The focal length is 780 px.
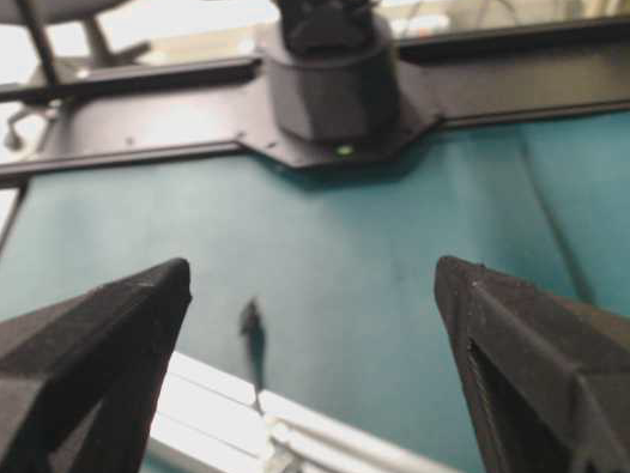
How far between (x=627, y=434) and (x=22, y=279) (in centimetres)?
64.2

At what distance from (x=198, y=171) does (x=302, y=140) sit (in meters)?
0.104

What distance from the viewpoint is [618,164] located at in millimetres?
686

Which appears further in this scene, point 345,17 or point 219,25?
point 219,25

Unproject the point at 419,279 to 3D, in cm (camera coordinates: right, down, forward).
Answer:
(8.1, 3.3, 60.4)

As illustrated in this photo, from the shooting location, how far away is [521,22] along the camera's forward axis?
3.670ft

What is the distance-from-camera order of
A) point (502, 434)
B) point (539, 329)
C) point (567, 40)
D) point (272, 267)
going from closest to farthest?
point (539, 329)
point (502, 434)
point (272, 267)
point (567, 40)

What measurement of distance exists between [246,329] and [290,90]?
24.7cm

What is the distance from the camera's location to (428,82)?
0.787m

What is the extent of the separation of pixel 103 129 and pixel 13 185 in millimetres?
115

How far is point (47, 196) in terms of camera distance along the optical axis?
28.98 inches

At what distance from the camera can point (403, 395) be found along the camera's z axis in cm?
52.2

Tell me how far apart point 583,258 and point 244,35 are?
26.55 inches

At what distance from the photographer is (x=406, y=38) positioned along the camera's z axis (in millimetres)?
880

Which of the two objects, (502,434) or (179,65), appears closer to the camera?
(502,434)

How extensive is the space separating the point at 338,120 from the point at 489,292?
23.68 inches

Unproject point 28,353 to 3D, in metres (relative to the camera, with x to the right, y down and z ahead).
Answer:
(-0.034, 0.014, 0.091)

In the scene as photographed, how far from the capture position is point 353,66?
2.244ft

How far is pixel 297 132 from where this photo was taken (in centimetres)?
73.3

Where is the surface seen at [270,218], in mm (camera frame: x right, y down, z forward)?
(-39, -16, 678)

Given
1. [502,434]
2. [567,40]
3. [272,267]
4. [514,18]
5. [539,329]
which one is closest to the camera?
[539,329]

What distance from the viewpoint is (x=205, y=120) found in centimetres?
82.2

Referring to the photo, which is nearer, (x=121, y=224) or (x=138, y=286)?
(x=138, y=286)
